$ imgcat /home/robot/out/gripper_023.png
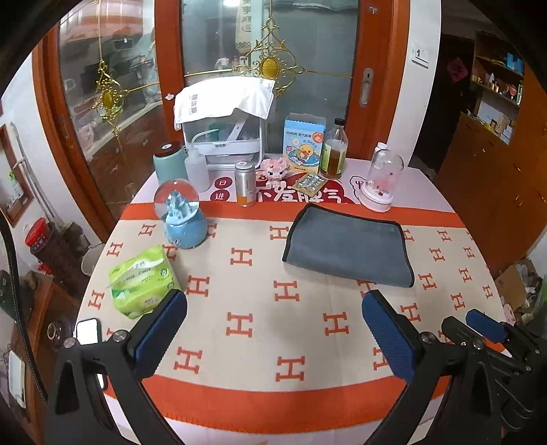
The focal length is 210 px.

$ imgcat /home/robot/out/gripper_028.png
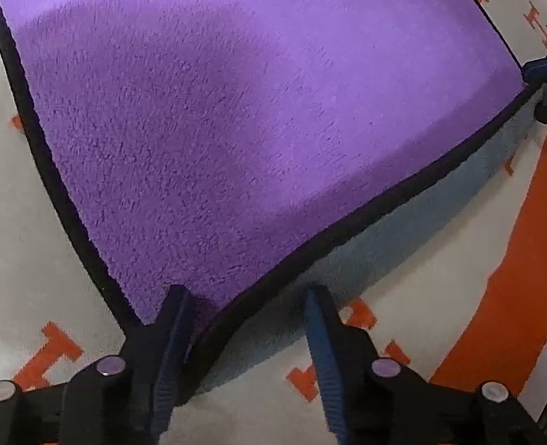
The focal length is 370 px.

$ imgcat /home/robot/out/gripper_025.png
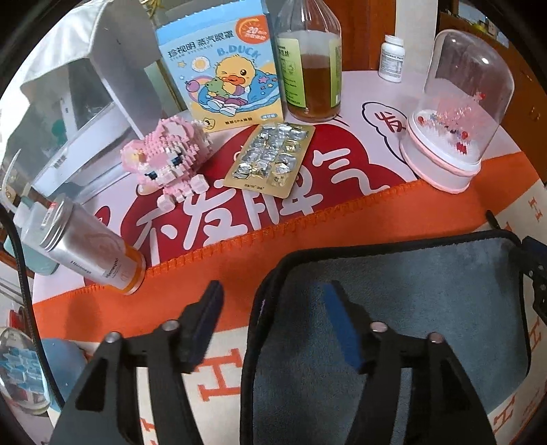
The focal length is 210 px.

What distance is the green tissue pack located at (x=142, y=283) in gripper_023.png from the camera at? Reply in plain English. Judging by eye, the green tissue pack located at (x=142, y=283) in gripper_023.png is 318 mm from the camera.
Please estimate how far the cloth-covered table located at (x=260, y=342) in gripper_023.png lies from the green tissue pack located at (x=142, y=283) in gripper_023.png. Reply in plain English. The distance of the cloth-covered table located at (x=260, y=342) in gripper_023.png from the green tissue pack located at (x=142, y=283) in gripper_023.png is about 233 mm.
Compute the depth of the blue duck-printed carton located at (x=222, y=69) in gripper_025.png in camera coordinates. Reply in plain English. Along the camera's viewing axis, the blue duck-printed carton located at (x=222, y=69) in gripper_025.png is 179 mm out.
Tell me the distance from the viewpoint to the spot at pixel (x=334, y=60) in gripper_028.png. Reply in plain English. The spot at pixel (x=334, y=60) in gripper_028.png is at a depth of 159 mm.
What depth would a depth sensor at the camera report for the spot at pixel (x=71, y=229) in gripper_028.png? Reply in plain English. The camera sees the spot at pixel (x=71, y=229) in gripper_028.png at a depth of 116 mm.
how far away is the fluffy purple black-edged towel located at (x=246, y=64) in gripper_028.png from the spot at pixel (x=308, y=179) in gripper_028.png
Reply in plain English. The distance separating the spot at pixel (x=308, y=179) in gripper_028.png and the fluffy purple black-edged towel located at (x=246, y=64) in gripper_028.png is roughly 54 mm.
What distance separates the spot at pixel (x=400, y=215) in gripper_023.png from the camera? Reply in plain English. The distance between the lens and the spot at pixel (x=400, y=215) in gripper_023.png is 546 mm.
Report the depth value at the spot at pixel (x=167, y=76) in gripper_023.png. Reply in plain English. The z-distance from the camera to the spot at pixel (x=167, y=76) in gripper_023.png is 513 mm.
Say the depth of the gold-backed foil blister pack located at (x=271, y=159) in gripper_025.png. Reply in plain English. From where the picture was taken, the gold-backed foil blister pack located at (x=271, y=159) in gripper_025.png is about 213 mm away.
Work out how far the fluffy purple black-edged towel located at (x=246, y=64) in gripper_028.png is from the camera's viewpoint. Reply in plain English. The depth of the fluffy purple black-edged towel located at (x=246, y=64) in gripper_028.png is 145 mm.
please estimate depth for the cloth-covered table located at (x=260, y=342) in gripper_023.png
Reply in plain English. Measured from the camera, the cloth-covered table located at (x=260, y=342) in gripper_023.png is 321 mm away.
